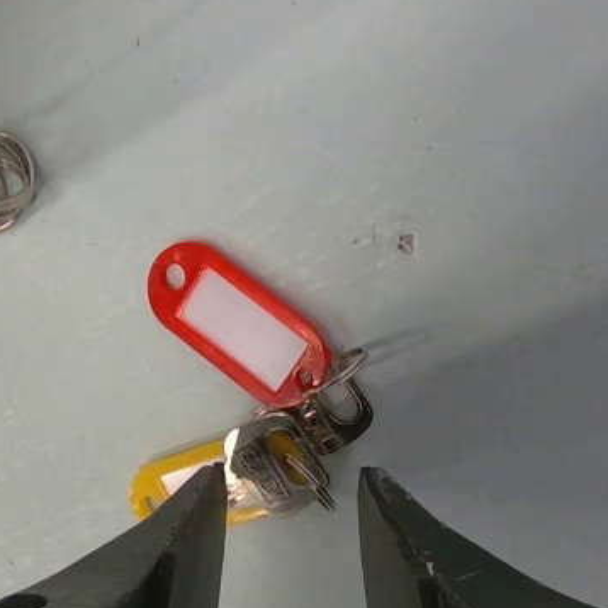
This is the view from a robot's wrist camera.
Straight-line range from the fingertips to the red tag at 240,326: 3.6 cm.
